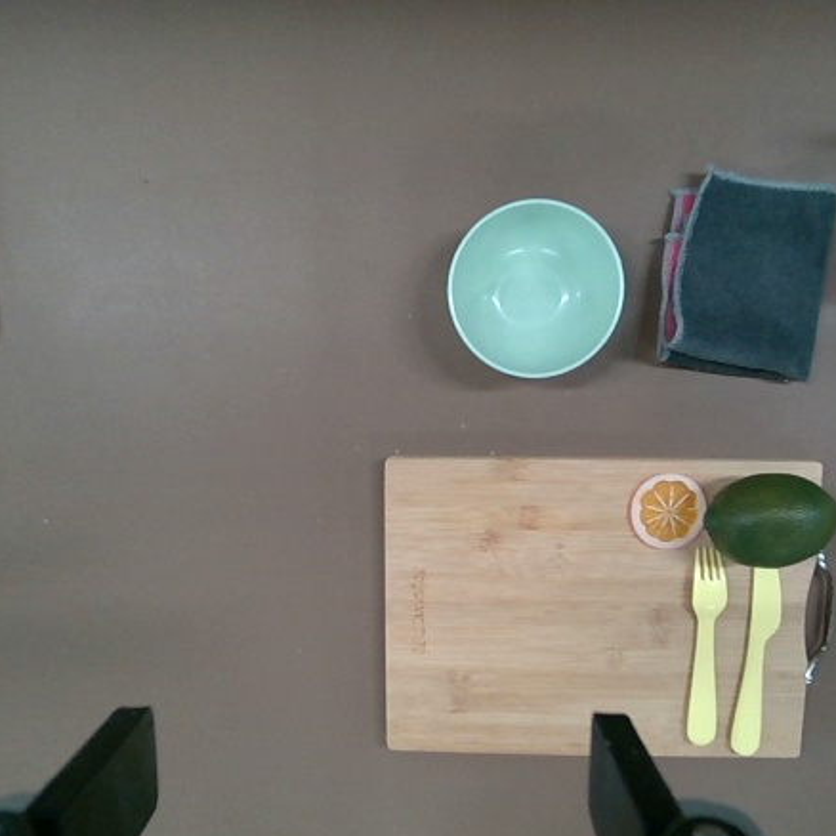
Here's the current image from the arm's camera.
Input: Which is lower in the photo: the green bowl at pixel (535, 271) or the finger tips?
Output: The finger tips
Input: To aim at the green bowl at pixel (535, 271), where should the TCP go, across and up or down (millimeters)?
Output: 92 mm to the right; 153 mm up
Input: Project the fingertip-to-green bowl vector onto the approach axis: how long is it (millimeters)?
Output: 393 mm
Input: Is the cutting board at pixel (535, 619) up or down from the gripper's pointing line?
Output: Down
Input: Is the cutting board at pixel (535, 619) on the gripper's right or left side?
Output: Right
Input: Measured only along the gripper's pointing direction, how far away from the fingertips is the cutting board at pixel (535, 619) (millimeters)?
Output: 399 mm
